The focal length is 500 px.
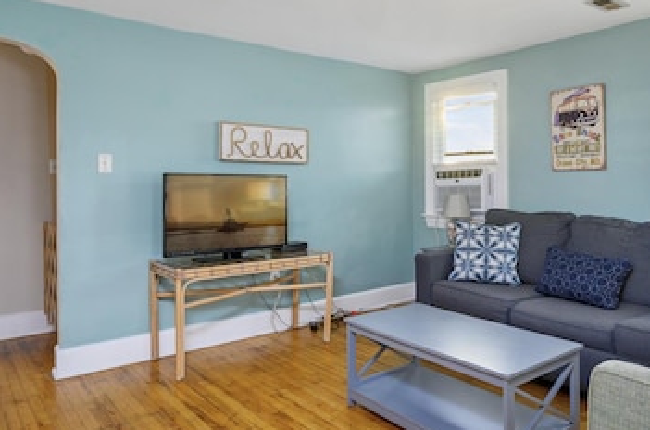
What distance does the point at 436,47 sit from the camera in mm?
4095

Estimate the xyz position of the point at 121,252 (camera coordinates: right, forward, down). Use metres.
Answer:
(-1.38, 3.53, 0.25)

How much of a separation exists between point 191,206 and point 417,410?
2.04 meters

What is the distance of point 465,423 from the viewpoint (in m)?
2.26

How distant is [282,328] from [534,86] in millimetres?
2873

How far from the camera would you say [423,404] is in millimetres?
2465

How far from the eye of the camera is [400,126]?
503 centimetres

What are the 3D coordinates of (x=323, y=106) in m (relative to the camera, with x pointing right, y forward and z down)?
(0.00, 4.43, -0.97)

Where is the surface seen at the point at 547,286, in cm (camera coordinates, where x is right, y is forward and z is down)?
(143, 316, 45)

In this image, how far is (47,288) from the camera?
168 inches

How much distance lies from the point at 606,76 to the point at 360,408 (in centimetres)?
288

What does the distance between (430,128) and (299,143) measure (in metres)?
1.43

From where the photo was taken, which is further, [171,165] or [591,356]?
[171,165]

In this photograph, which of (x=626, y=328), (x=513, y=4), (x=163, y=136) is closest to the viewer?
(x=626, y=328)

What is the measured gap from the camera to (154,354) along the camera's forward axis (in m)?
3.59

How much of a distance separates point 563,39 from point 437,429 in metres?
3.09

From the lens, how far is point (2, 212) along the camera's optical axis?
13.6 ft

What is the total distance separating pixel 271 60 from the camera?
4122 mm

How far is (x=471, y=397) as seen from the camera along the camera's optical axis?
2.51 m

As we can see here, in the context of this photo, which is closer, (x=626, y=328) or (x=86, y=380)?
(x=626, y=328)

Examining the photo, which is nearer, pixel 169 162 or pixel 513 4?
pixel 513 4

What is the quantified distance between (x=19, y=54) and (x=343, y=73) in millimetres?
2660

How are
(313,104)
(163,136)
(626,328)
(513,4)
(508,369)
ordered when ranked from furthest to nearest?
1. (313,104)
2. (163,136)
3. (513,4)
4. (626,328)
5. (508,369)
